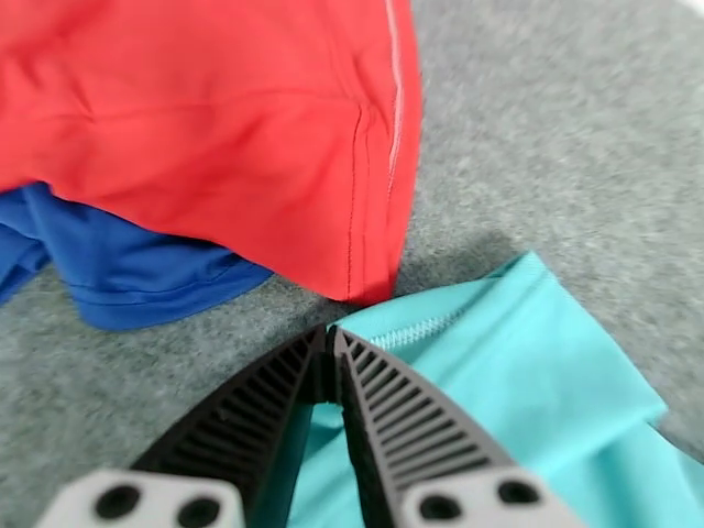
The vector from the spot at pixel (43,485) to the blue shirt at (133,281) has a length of 3 in.
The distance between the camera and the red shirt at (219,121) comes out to 8 in.
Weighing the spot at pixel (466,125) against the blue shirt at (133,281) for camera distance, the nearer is the blue shirt at (133,281).
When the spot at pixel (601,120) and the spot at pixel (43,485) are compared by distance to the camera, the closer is the spot at pixel (43,485).
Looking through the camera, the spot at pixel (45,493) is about 7 in away.
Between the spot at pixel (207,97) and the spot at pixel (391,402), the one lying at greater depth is the spot at pixel (207,97).
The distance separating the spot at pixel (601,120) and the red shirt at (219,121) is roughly 8 in.
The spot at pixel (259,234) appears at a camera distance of 8 in.
